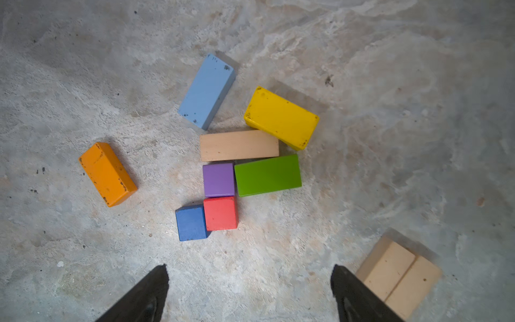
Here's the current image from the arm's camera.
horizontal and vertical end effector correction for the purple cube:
left by 2.7 centimeters / up by 0.9 centimeters
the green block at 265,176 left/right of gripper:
right
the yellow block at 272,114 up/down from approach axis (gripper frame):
up by 6.0 centimeters
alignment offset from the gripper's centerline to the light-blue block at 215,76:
left by 2.9 centimeters / up by 8.7 centimeters
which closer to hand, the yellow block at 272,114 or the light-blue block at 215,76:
the yellow block
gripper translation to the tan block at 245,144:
left by 0.1 centimeters / up by 3.3 centimeters / forward by 10.2 centimeters
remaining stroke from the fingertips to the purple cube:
9.4 centimeters
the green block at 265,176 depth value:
17.0 centimeters
